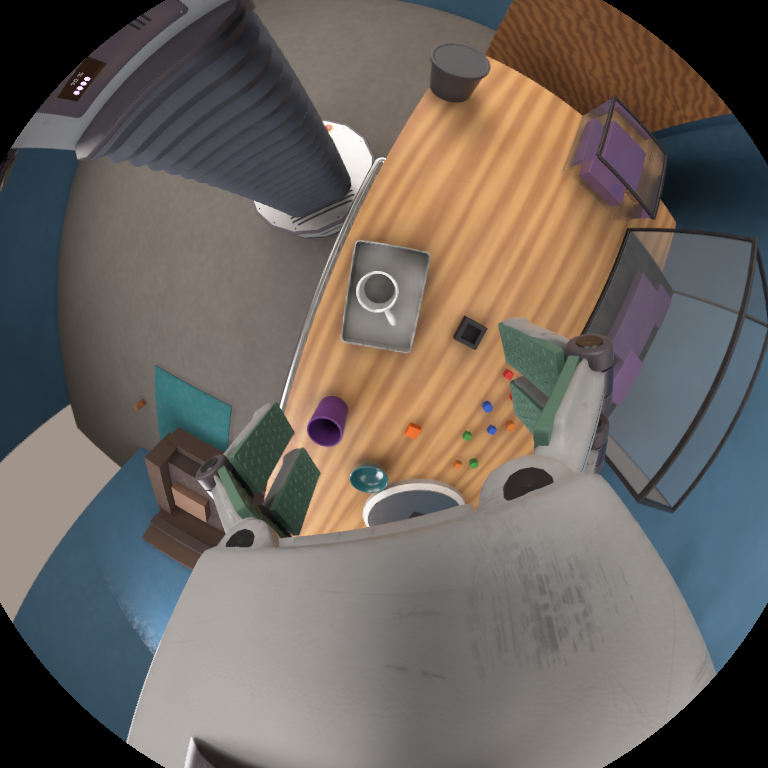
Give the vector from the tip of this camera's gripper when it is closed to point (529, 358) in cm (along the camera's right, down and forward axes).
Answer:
(4.7, -2.2, -4.0)

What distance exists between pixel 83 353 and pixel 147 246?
1.743m

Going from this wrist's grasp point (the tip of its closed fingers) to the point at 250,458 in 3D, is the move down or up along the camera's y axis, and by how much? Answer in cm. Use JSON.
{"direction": "down", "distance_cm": 1.8}

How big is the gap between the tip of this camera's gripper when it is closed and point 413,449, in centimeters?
55.1

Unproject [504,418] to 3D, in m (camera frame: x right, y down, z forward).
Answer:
(0.297, 0.085, 0.608)

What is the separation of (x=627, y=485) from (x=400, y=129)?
5.445 ft

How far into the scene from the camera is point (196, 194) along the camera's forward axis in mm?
1058

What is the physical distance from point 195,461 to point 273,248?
160.8 centimetres

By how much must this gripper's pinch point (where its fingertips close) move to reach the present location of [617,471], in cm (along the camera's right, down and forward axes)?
(38.1, 13.3, 17.7)

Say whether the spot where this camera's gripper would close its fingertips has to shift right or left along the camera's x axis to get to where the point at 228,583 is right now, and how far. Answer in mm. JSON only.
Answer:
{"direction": "left", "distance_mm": 34}

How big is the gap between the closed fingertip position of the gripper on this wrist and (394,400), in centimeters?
46.8

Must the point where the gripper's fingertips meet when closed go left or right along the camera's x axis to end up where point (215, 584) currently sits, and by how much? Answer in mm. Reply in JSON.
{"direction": "left", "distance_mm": 38}

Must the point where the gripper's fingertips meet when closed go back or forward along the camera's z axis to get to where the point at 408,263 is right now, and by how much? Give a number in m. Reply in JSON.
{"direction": "forward", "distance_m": 0.340}

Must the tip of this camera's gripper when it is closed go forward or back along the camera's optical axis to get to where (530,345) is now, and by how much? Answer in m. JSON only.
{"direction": "back", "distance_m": 0.046}

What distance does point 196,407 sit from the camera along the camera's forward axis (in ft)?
5.516

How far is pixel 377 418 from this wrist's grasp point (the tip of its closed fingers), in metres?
0.494

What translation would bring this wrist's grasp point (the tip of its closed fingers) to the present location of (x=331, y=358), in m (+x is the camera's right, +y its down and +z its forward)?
(-0.119, -0.066, 0.430)

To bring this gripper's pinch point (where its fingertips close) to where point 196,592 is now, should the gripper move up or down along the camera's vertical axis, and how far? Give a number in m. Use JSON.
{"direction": "down", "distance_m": 0.027}

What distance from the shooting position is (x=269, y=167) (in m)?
0.450

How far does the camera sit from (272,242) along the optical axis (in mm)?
1224
